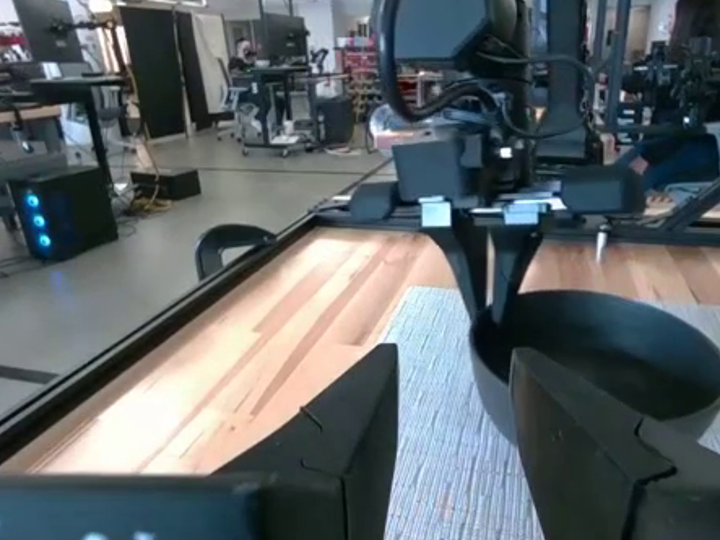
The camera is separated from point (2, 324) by 2.82 m.
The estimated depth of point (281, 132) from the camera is 5.48 m.
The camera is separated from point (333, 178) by 5.04 m.
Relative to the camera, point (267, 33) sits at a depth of 5.14 m.
